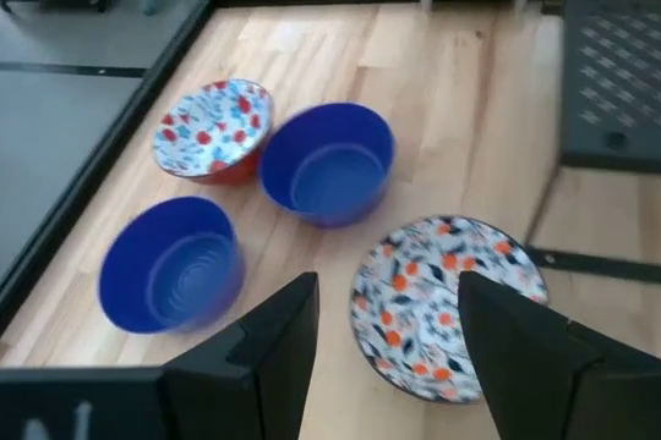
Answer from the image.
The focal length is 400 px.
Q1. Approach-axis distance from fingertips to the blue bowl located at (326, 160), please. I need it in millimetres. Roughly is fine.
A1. 291

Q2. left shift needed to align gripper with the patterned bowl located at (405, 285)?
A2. No

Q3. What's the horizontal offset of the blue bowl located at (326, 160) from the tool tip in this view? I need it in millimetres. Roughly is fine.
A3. left 40

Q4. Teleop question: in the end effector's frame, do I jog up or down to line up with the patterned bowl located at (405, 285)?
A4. down

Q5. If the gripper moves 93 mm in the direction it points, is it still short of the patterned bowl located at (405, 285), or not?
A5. Yes

